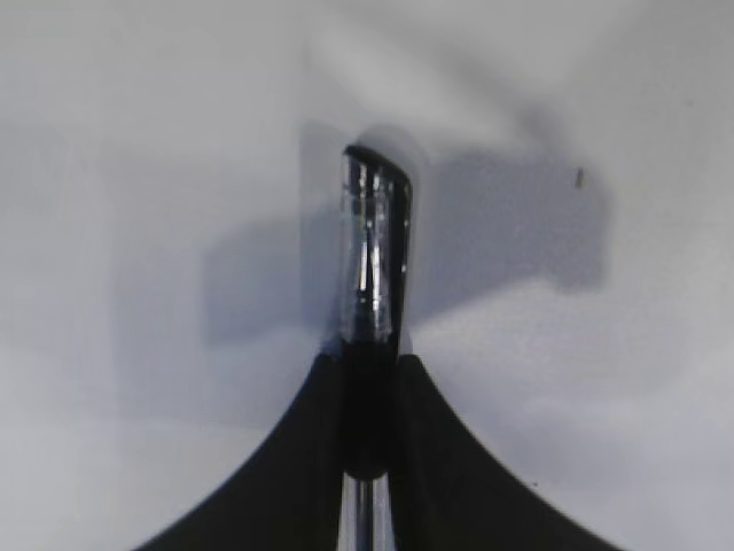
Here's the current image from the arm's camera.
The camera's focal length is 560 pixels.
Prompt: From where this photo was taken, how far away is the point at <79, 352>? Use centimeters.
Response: 11.4 centimeters

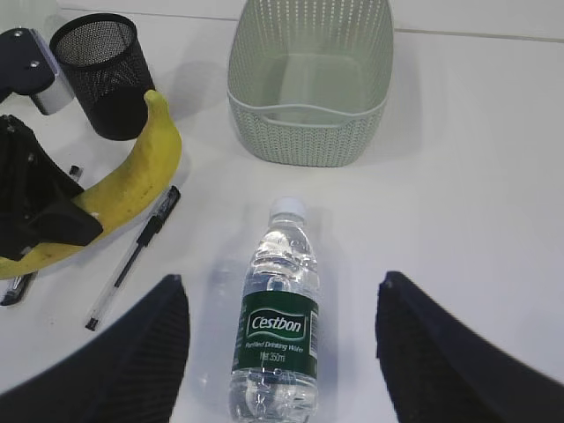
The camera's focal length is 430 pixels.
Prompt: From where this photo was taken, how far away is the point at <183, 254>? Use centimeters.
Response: 39.8 centimeters

